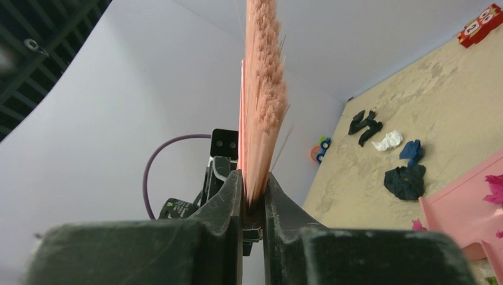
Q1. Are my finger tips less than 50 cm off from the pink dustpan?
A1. yep

